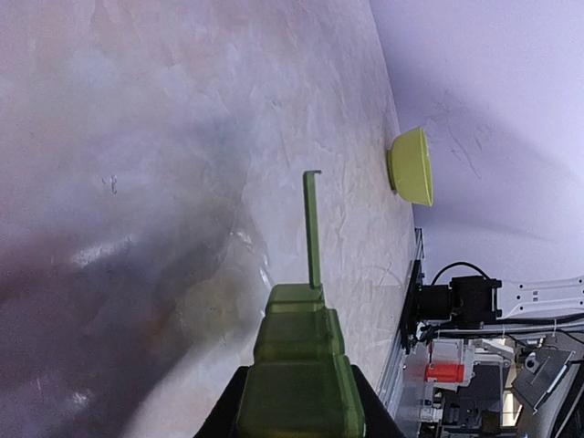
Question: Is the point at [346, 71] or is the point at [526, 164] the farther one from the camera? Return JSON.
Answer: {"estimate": "point at [526, 164]"}

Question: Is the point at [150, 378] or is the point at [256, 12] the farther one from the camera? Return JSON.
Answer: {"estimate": "point at [256, 12]"}

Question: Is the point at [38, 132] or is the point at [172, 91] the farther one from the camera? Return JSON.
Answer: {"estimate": "point at [172, 91]"}

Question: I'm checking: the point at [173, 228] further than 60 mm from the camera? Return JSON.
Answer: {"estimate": true}

